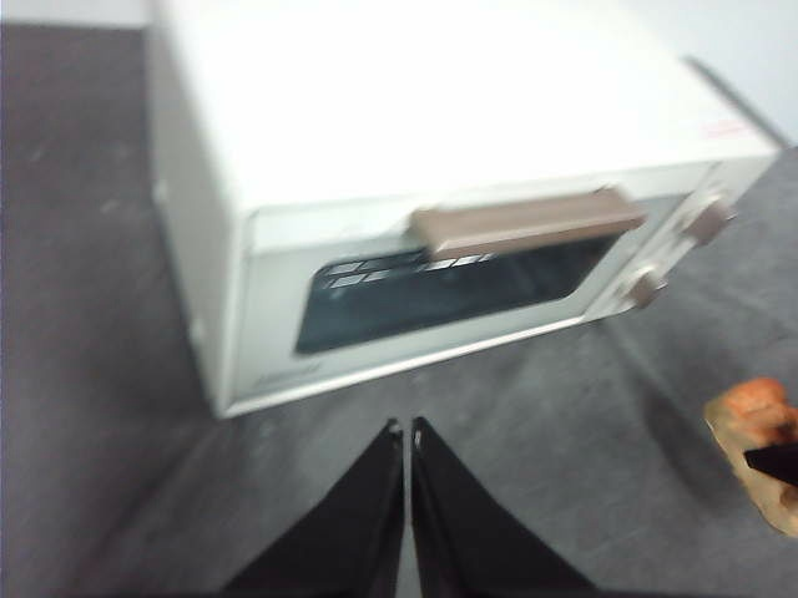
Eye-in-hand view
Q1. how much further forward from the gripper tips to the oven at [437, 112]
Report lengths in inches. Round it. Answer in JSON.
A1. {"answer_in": 7}

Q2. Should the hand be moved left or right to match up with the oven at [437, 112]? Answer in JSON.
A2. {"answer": "right"}

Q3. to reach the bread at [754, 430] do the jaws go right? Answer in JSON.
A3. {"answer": true}

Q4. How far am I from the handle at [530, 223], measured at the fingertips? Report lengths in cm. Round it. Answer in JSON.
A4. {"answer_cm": 17}

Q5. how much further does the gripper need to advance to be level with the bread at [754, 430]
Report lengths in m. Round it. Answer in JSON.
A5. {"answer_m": 0.20}

